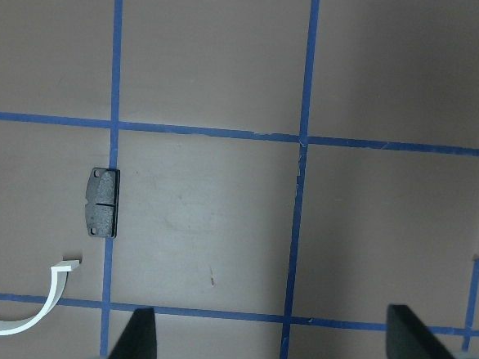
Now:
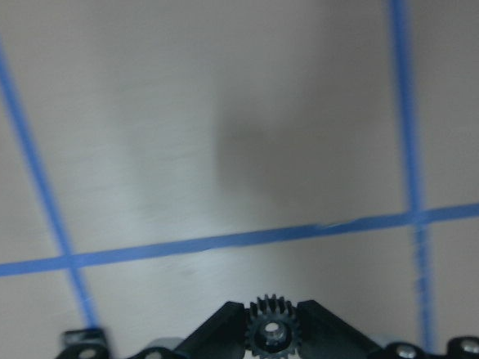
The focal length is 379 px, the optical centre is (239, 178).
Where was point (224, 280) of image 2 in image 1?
[144, 169]
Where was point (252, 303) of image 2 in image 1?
on the gripper
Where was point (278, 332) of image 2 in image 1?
on the gripper
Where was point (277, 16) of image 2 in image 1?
[201, 42]
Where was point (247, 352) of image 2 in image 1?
on the gripper
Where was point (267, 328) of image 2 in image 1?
on the gripper
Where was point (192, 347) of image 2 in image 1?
on the gripper
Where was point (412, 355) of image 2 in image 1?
on the gripper
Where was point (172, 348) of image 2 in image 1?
on the gripper
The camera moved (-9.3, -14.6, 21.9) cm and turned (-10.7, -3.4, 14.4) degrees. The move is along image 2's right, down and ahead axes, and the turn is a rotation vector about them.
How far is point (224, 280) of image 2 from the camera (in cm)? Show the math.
In image 1: (144, 169)
Lens distortion: small
With the camera's turn undone = (144, 169) rotated by (10.7, 3.4, -14.4) degrees = (158, 120)
Disparity in y = 120 - 280 = -160 px
Pixels from centre = 120 - 178 = -58 px
Depth = (focal length · move down - pixels from centre · move ahead) / disparity = (379 · (-14.6) - (-58) · 21.9) / (-160) = (-5533.4 - (-1270.2)) / (-160) = -4263.2 / (-160) = 26.6 cm
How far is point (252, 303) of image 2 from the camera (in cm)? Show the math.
In image 1: it moves with the camera, so can't triangulate
Estimated depth ≈ 14.8 cm
